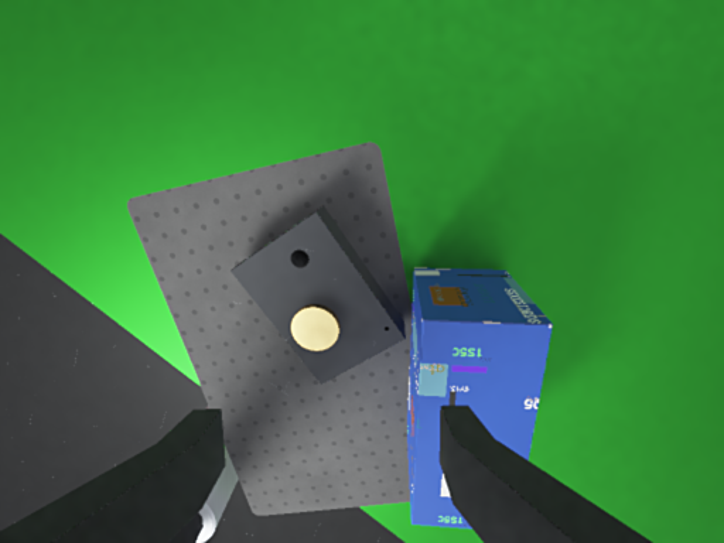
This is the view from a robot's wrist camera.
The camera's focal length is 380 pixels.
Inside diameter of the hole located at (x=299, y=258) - 1.5 cm
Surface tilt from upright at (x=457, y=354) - 90°
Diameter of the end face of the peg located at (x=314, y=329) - 4.0 cm
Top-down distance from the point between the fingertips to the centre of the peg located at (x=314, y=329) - 7.7 cm
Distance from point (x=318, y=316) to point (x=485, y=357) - 13.5 cm
